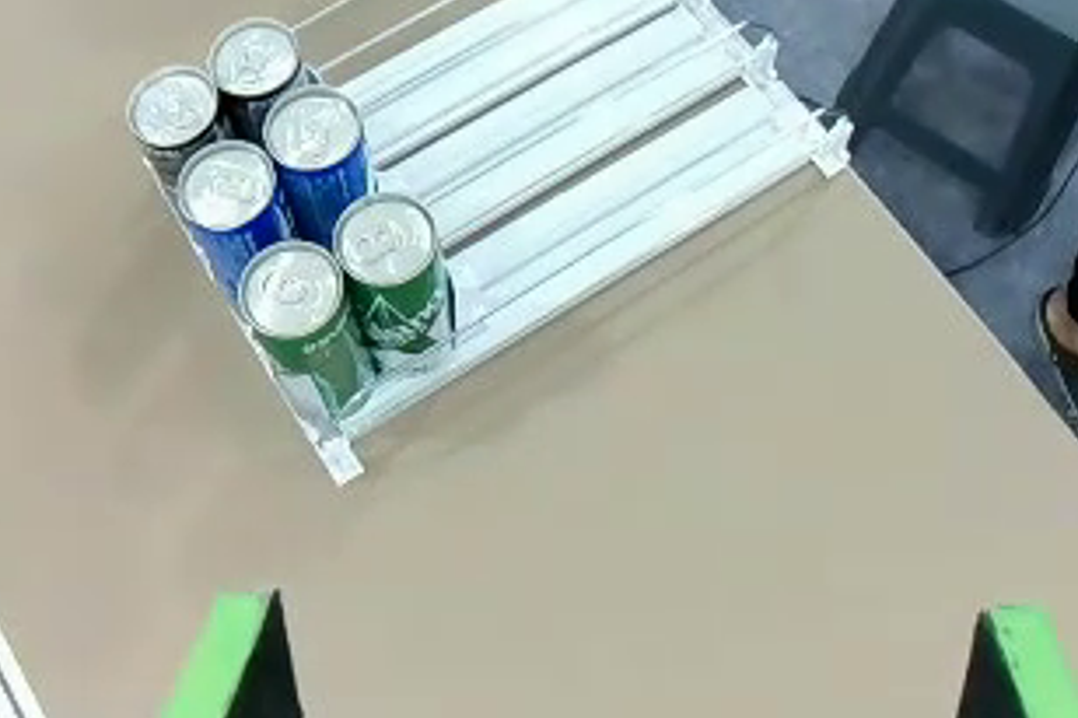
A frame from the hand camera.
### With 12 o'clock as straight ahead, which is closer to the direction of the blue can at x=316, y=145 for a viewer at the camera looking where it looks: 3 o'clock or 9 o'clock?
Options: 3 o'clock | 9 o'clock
9 o'clock

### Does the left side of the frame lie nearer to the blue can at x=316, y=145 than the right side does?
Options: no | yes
yes

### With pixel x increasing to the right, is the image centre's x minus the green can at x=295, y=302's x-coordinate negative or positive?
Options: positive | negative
positive

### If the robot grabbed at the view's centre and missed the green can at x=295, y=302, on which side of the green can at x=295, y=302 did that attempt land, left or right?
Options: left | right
right

